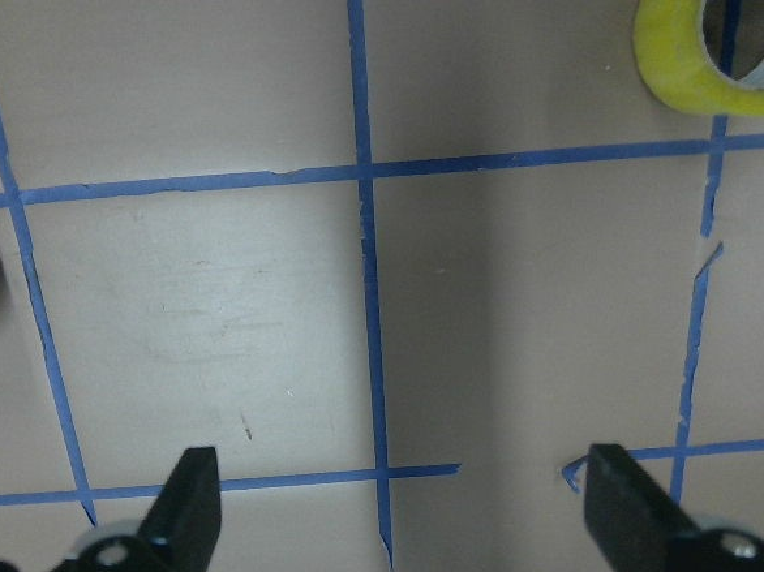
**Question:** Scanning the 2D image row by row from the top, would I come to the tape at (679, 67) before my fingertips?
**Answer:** Yes.

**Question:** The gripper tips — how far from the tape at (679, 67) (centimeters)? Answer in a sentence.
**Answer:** Measured at the fingertips, my distance to the tape at (679, 67) is 32.2 centimeters.

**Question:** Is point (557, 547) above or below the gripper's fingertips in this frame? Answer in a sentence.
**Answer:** In the frame, point (557, 547) is below the gripper's fingertips.

